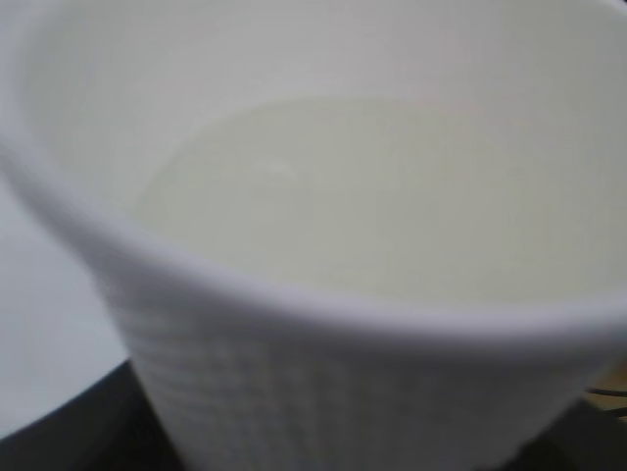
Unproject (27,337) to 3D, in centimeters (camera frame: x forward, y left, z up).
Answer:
(30.0, 17.6, -7.2)

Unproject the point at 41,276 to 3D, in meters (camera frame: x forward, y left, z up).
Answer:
(0.343, 0.192, -0.040)

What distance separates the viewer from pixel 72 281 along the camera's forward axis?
0.340 meters

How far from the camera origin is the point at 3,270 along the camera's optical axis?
346 millimetres

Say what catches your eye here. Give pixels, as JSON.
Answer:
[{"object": "paper cup", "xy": [333, 393]}, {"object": "water", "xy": [372, 196]}]

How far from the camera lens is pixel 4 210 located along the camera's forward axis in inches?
15.92

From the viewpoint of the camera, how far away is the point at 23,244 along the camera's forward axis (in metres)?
0.370

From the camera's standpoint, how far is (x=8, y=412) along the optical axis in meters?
0.259

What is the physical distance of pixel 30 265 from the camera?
0.352m

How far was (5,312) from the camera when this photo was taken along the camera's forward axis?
315 mm

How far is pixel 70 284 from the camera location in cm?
33.8

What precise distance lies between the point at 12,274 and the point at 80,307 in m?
0.066
